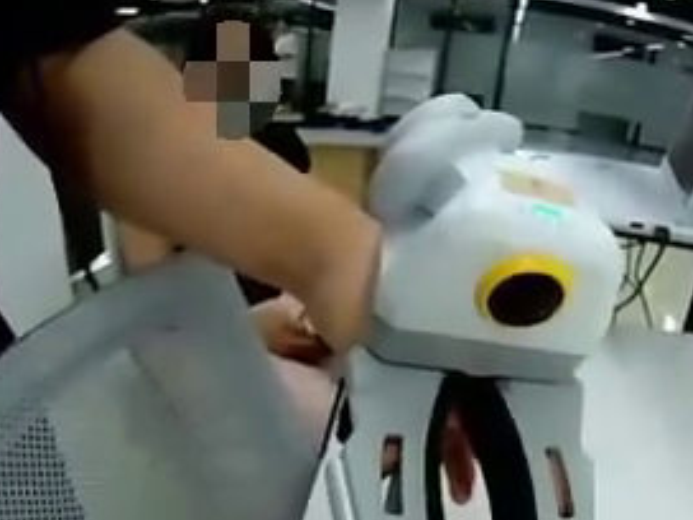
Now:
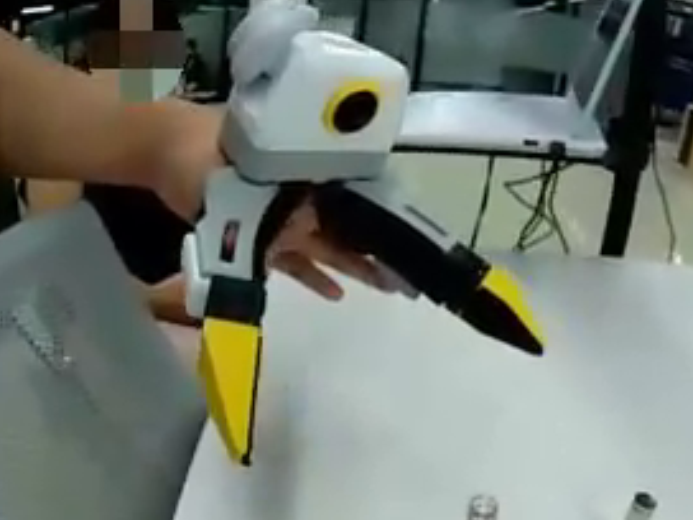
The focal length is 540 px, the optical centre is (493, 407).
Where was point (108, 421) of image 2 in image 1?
[222, 466]
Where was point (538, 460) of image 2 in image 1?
out of view
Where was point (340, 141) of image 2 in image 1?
moved
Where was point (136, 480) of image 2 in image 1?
out of view
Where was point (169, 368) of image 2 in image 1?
[280, 415]
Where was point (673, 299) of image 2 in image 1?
out of view
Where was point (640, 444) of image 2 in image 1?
out of view
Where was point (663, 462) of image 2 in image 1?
out of view
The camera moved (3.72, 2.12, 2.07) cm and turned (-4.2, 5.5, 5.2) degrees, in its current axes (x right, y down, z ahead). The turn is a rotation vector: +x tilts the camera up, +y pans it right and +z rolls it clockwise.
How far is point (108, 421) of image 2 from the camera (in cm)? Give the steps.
In image 1: (222, 466)
Lens distortion: too large to triangulate
Depth ≈ 24.9 cm
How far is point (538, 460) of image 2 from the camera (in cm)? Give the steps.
In image 1: out of view, so can't triangulate
Depth ≈ 33.3 cm
